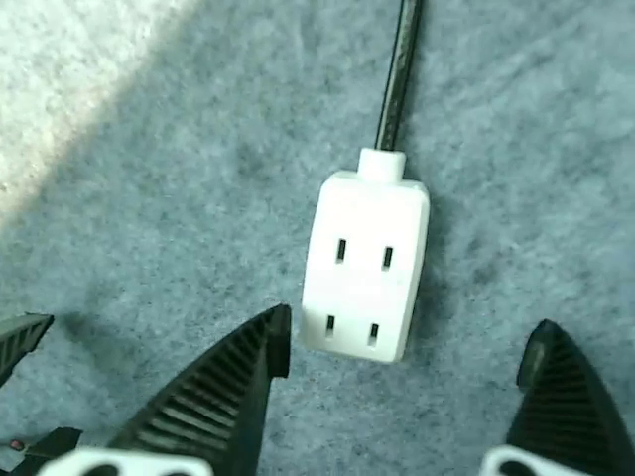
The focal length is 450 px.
### The point at (129, 253) and the point at (254, 144): which is further from the camera?
point at (129, 253)

### The point at (565, 379) and the point at (10, 187): which is further from the camera?
point at (10, 187)

### The point at (246, 427) and the point at (586, 103): which is further from the camera?
point at (586, 103)

### Does the point at (534, 374) sit beyond the 3.1 inches mark from the camera?
Yep.

### In three-dimensional space, how far apart are the point at (246, 427) and the point at (10, 187) in inches? Round it. Just the number.
5

